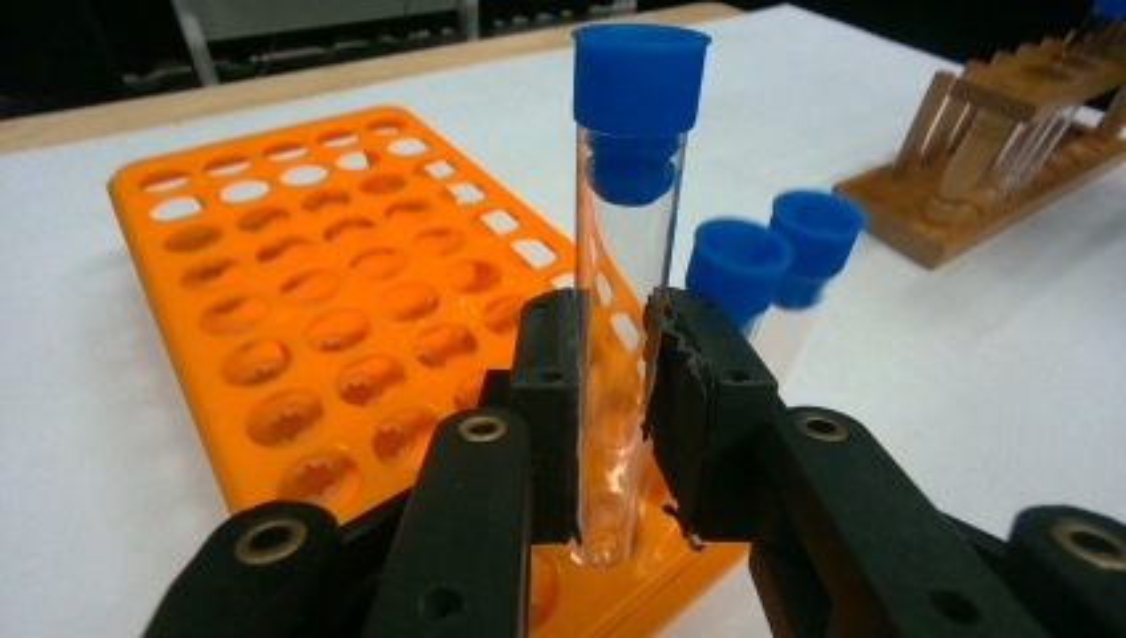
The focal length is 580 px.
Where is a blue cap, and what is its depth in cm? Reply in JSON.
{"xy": [739, 253], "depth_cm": 9.7}
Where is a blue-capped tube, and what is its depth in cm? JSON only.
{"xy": [638, 59], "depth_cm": 5.7}
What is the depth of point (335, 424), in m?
0.143
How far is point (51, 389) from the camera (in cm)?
20.2
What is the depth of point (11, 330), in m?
0.220
